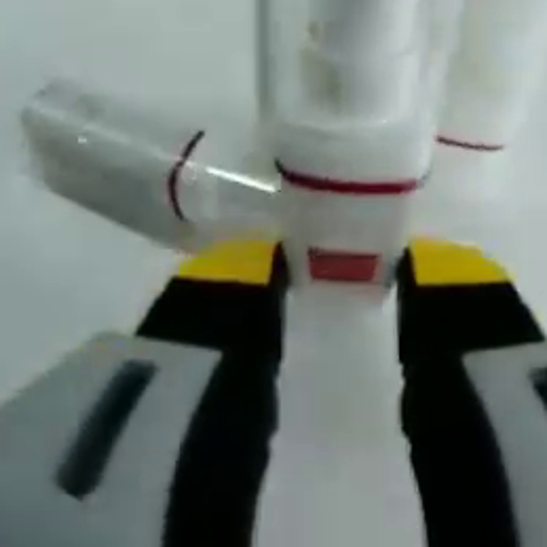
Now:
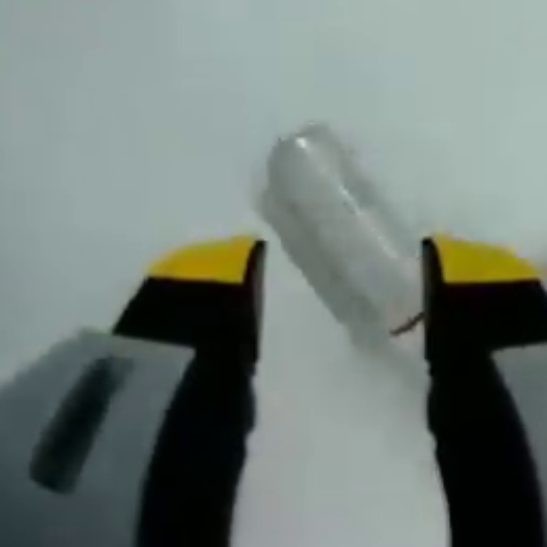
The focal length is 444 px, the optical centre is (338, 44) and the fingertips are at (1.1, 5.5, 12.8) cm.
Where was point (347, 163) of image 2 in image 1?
[76, 98]
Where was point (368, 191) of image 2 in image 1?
[98, 103]
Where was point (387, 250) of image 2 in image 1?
[121, 139]
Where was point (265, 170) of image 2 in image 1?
[23, 133]
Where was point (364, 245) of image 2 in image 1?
[106, 148]
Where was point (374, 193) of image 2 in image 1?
[103, 103]
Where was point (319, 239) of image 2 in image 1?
[74, 162]
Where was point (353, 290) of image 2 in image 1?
[121, 181]
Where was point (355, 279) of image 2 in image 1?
[114, 178]
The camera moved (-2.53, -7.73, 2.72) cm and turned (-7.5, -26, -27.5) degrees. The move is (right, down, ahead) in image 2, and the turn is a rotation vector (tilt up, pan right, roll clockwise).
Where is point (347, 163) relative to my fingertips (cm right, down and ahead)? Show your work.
Match in image 1: (76, 98)
Lens distortion: significant, but it mostly cancels in the depth
Without the rotation = (76, 98) rotated by (7.5, 26, 27.5) degrees = (312, -29)
Shift in y = -29 - 163 = -192 px
Pixels from centre = -29 - 44 = -73 px
Depth = (focal length × move down - pixels from centre × move ahead) / shift = (444 × (-7.73) - (-73) × 2.72) / (-192) = (-3432.12 - (-198.56)) / (-192) = -3233.56 / (-192) = 16.8 cm
Right of the camera = (x - centre x) × depth / focal length = (347 - 338) × 16.8 / 444 = 0.3 cm
Down from the camera = (y - centre y) × depth / focal length = (163 - 44) × 16.8 / 444 = 4.5 cm
From the fingertips = (right, down, depth) - fingertips = (0.3, 4.5, 16.8) - (1.1, 5.5, 12.8) = (-0.8, -1.0, 4.0) cm
Between the fingers? no
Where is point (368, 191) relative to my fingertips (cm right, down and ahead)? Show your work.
Match in image 1: (98, 103)
Lens distortion: significant, but it mostly cancels in the depth
Without the rotation = (98, 103) rotated by (7.5, 26, 27.5) degrees = (326, -17)
Shift in y = -17 - 191 = -208 px
Pixels from centre = -17 - 44 = -61 px
Depth = (focal length × move down - pixels from centre × move ahead) / shift = (444 × (-7.73) - (-61) × 2.72) / (-208) = (-3432.12 - (-165.92)) / (-208) = -3266.2 / (-208) = 15.7 cm
Right of the camera ≈ 1.1 cm
Down from the camera ≈ 5.4 cm
From the fingertips = (right, down, depth) - fingertips = (1.1, 5.4, 15.7) - (1.1, 5.5, 12.8) = (0.0, -0.1, 2.9) cm
Between the fingers? no
